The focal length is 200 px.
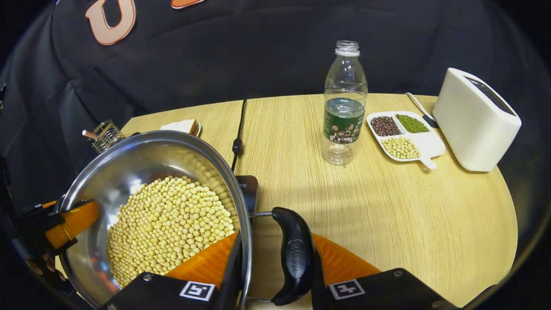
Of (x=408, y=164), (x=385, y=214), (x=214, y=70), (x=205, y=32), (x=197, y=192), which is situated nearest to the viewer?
(x=197, y=192)

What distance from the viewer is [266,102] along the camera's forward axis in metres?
0.53

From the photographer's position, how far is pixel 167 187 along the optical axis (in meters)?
0.20

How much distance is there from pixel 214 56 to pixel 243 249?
553 mm

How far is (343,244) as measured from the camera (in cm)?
22.9

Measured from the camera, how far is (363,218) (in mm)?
252

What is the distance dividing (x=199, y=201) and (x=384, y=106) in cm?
49.6

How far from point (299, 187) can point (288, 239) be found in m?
0.21

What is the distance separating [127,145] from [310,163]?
292 mm

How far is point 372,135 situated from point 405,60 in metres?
0.37

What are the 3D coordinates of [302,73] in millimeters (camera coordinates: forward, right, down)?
(530, 81, -273)

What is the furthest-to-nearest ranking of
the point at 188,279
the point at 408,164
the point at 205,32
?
the point at 205,32 → the point at 408,164 → the point at 188,279

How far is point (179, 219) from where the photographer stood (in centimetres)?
16.8

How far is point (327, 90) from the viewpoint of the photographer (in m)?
0.25

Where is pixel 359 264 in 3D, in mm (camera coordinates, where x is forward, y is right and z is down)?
(79, 43, 64)

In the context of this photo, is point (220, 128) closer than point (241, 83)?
Yes

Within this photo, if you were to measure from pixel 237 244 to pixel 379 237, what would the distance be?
220 mm

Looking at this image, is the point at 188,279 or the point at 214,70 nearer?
the point at 188,279

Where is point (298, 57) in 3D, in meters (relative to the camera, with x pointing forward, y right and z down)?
(0.493, 0.068, -0.314)

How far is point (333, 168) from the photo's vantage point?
332 millimetres

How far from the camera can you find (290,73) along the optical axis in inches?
20.85

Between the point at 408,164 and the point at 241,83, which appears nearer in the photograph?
the point at 408,164

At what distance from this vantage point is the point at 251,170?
1.155 ft
